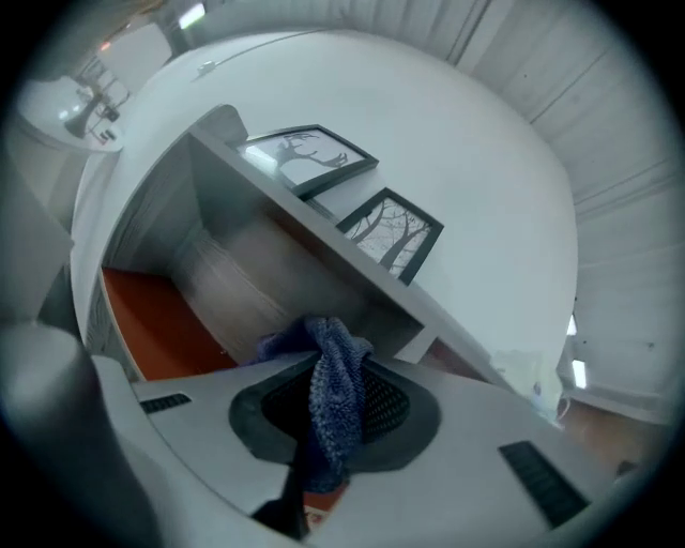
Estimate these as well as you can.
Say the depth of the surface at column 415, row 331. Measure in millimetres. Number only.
100
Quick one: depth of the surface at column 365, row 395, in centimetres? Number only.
8.8
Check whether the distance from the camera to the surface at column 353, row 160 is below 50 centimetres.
yep
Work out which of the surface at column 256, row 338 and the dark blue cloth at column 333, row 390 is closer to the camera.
dark blue cloth at column 333, row 390
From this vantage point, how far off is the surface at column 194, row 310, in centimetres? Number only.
21.0
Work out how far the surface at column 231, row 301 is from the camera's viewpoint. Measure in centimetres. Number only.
21.7
